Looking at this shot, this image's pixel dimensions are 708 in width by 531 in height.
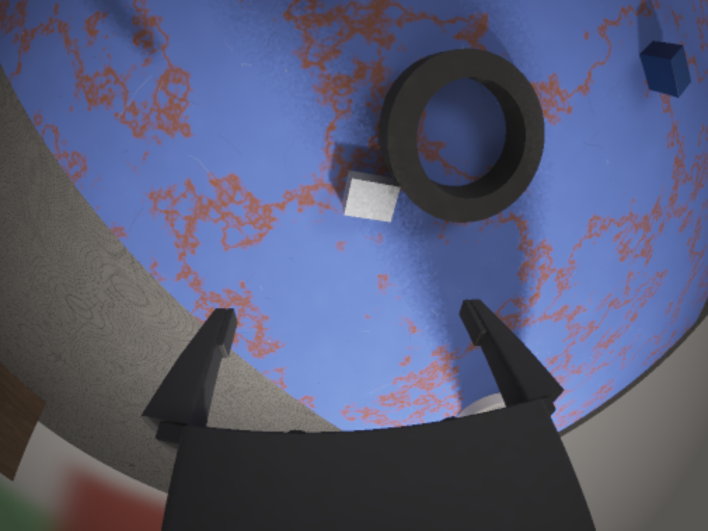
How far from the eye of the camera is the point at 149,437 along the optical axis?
1667mm

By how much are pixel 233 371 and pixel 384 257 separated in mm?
1237

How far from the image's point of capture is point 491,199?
7.17 inches

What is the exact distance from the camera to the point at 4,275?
30.48 inches

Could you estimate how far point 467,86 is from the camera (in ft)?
0.528

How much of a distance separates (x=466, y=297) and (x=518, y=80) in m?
0.185

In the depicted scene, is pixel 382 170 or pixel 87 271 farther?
pixel 87 271

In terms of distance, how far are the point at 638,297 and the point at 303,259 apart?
0.501 meters

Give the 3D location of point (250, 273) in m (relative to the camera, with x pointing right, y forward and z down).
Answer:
(-0.079, 0.222, 0.007)

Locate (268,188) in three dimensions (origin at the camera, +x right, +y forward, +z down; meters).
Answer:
(-0.055, 0.186, -0.050)

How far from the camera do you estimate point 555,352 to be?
350 millimetres

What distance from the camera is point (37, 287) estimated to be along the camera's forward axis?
84.7cm

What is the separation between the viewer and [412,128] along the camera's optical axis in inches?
6.00

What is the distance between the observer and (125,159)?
15.7 centimetres

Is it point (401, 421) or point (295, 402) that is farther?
point (295, 402)

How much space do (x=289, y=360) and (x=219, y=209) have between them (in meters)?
0.165

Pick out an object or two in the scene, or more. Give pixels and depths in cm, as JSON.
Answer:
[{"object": "block", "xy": [370, 196], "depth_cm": 17.9}]
